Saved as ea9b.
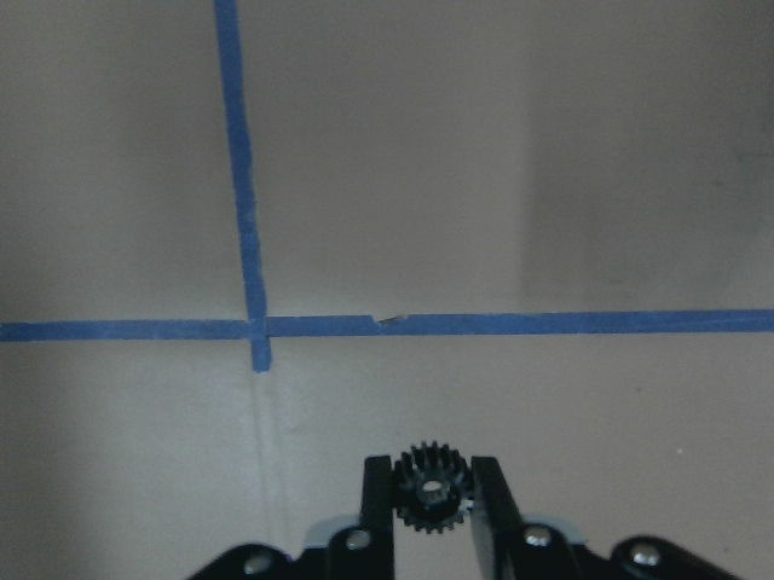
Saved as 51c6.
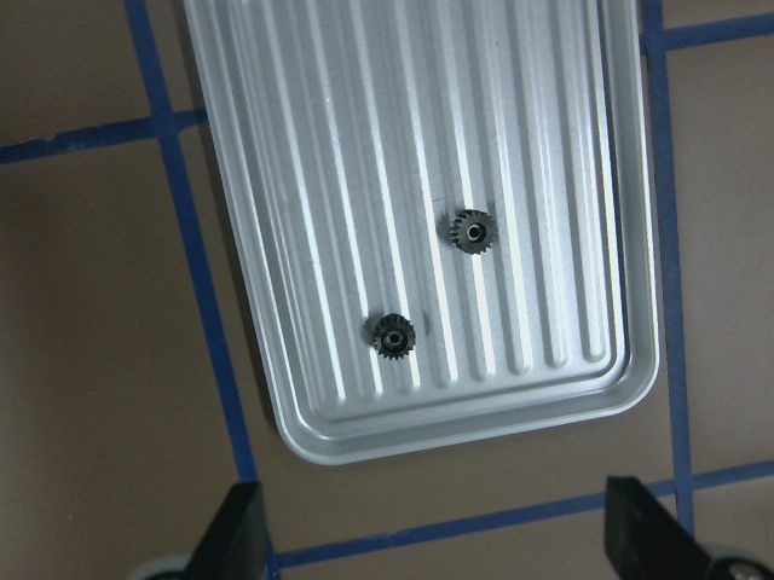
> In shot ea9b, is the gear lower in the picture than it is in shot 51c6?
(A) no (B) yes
(B)
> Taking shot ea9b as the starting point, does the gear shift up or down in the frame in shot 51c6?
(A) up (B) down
(A)
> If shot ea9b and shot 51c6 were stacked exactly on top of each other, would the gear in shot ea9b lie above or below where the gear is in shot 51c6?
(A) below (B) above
(A)
